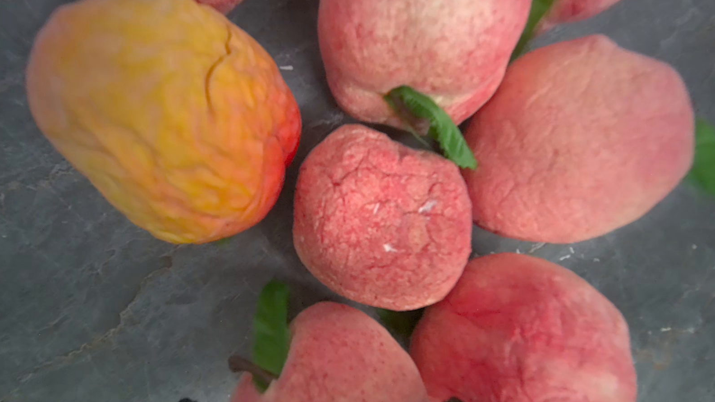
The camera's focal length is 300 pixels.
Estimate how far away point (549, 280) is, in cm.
10.1
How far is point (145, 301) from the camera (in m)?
0.126
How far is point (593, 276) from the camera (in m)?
0.170
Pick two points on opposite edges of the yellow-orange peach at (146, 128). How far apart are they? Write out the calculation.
Actual span ≈ 5.5 cm
Opposite edges: (92, 183), (243, 30)
Span in pixels = √((243 - 92)² + (183 - 30)²) = 215 px
